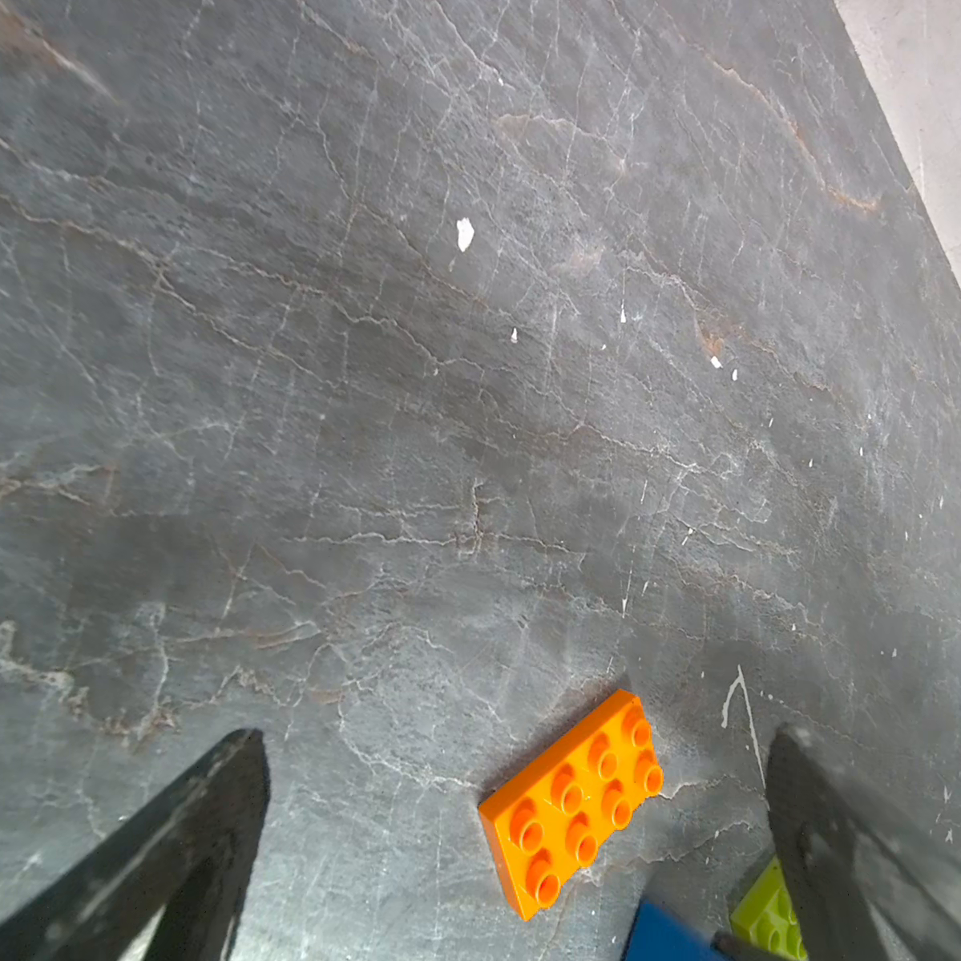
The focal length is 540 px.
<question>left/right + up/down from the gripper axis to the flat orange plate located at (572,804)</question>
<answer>right 2 centimetres, down 7 centimetres</answer>
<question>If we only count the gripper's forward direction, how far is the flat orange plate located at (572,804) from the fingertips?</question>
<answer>4 centimetres</answer>
